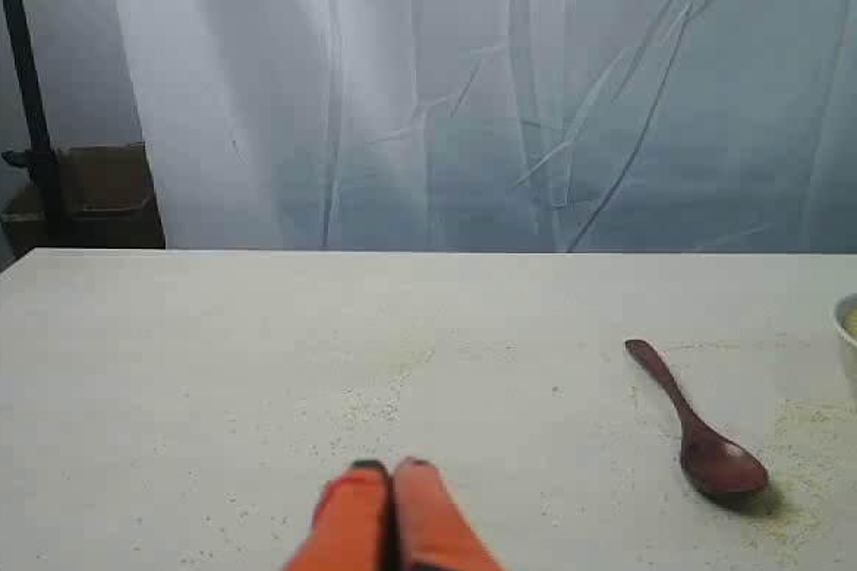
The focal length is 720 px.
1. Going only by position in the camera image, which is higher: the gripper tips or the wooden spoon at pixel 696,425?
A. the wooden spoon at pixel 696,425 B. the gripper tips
A. the wooden spoon at pixel 696,425
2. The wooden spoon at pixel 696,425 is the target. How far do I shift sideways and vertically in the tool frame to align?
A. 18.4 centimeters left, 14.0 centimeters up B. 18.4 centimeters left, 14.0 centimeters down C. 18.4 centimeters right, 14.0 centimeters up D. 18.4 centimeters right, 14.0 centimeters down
D. 18.4 centimeters right, 14.0 centimeters down
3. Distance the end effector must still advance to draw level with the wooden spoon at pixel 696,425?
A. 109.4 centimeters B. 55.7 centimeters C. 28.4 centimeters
C. 28.4 centimeters
